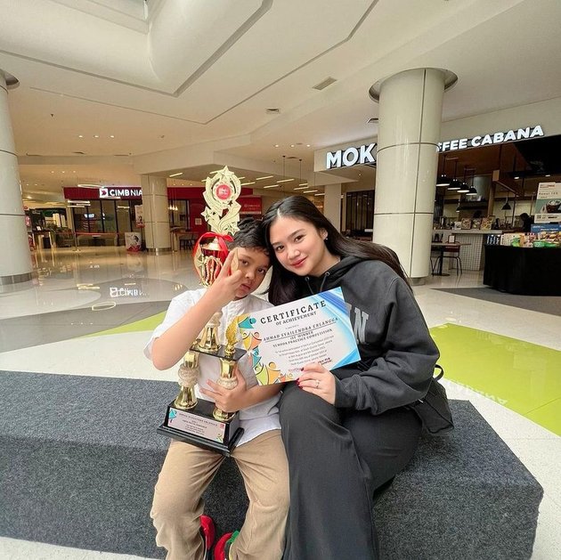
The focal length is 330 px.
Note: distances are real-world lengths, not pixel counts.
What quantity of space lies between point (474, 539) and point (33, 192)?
29355 millimetres

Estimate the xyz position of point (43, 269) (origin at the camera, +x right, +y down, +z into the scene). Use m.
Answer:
(-6.02, -0.27, 8.26)

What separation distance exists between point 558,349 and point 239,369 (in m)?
3.09

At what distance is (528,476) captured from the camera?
0.94m

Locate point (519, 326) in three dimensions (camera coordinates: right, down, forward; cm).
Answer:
(252, 49, 343)

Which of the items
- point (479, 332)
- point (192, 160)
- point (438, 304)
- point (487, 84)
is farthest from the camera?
point (192, 160)

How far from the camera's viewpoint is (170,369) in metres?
2.38

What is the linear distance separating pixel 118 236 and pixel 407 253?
1865 centimetres

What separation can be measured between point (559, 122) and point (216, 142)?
27.0 ft

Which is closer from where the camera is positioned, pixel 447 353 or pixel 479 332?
pixel 447 353

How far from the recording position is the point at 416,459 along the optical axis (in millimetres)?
1020

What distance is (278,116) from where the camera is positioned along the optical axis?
7672 millimetres

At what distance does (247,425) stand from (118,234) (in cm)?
2120

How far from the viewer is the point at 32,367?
8.11 feet

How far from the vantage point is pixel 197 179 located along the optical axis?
45.6 ft

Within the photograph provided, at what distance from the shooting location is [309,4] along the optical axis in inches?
146

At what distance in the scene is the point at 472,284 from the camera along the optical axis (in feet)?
19.8

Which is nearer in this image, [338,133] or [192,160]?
[338,133]

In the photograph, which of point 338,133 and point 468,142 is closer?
point 468,142

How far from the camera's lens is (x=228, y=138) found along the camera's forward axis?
31.8ft

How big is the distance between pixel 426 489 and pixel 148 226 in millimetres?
13613

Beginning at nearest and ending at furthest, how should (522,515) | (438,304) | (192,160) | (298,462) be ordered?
1. (298,462)
2. (522,515)
3. (438,304)
4. (192,160)

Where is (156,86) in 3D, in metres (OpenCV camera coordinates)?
(-2.22, -3.45, 5.81)
